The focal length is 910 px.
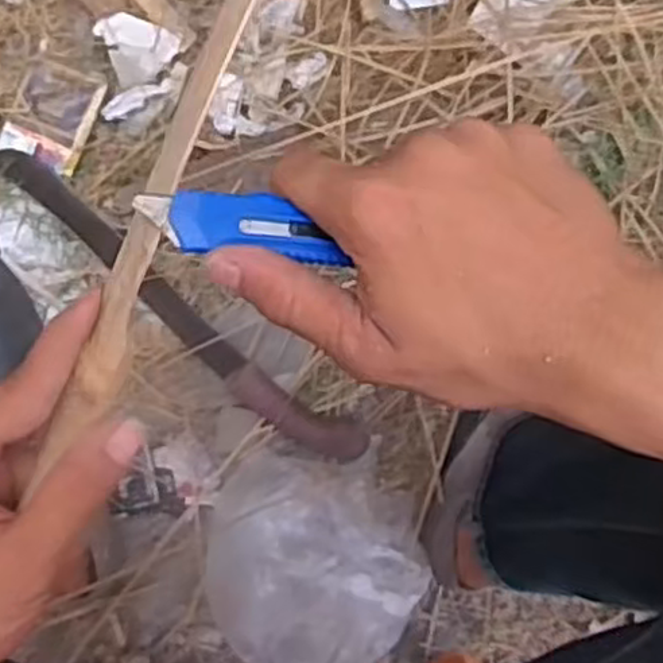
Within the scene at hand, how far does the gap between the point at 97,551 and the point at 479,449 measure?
32.1 centimetres

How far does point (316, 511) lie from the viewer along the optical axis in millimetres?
761

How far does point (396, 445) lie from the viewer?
82.6 centimetres

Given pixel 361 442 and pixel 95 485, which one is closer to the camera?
pixel 95 485

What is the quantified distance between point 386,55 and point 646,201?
0.253 meters

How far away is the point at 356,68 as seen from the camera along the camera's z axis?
81.3 cm

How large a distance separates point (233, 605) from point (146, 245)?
0.504 metres

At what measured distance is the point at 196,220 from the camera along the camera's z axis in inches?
12.36

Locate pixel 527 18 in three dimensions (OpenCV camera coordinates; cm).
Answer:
(16.3, -26.3, 78.6)

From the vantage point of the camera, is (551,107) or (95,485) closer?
(95,485)

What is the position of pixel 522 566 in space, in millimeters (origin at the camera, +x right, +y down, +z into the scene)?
(136, 169, 665)

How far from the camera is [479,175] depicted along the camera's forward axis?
0.298 m

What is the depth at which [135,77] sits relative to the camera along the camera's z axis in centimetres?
79.9

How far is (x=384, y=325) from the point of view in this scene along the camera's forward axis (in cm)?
30.0

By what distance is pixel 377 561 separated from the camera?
2.488ft

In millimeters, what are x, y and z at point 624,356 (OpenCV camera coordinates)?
(91, 8, 293)

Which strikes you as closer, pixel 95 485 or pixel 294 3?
pixel 95 485

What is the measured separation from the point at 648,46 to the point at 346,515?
464 millimetres

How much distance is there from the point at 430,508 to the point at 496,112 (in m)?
0.336

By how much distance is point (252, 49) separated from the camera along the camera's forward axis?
2.549 ft

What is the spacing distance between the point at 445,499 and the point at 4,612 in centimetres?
50.2
